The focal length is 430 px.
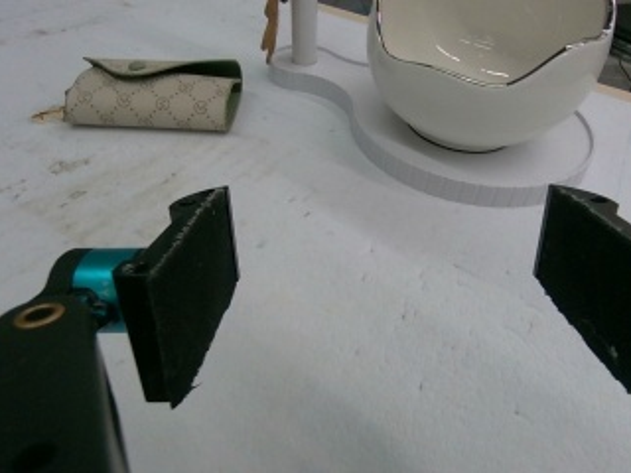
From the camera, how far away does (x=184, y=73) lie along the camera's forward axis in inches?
11.58

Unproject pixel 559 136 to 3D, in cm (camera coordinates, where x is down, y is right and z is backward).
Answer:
(-6.8, 16.5, -27.7)

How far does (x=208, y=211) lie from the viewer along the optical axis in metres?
0.097

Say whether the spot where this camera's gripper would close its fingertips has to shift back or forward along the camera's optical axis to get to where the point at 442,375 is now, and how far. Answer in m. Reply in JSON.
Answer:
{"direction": "forward", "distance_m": 0.059}

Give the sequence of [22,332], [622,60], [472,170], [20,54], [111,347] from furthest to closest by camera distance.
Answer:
[622,60], [20,54], [472,170], [111,347], [22,332]

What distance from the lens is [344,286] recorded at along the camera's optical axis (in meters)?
0.202

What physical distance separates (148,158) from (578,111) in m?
0.300

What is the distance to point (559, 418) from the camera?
0.157 m

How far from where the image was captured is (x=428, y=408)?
0.161m

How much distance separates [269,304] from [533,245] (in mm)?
143

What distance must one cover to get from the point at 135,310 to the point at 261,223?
16.0 cm

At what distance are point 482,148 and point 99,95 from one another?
0.790 feet

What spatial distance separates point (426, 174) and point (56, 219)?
201 mm

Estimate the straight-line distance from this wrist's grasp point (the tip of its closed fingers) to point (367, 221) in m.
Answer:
0.124

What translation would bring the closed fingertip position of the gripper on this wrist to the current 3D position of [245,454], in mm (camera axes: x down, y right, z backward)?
(69, -43, -39)

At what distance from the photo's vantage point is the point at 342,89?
12.32 inches

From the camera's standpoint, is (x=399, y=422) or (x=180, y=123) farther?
(x=180, y=123)

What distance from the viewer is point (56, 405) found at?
0.053 m

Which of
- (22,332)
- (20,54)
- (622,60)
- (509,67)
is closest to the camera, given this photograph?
(22,332)

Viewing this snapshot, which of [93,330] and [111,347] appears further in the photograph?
[111,347]

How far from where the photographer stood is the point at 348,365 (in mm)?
174

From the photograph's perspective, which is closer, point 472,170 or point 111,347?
point 111,347

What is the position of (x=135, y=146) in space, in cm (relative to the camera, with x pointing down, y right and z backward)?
(-5.7, -11.3, -28.1)

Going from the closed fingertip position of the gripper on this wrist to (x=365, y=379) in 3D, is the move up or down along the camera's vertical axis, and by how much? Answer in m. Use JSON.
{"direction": "down", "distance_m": 0.050}

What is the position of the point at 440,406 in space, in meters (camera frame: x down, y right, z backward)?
(0.066, 0.048, -0.161)

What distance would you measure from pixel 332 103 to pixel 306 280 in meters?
0.172

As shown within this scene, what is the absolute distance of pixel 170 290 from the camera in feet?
0.258
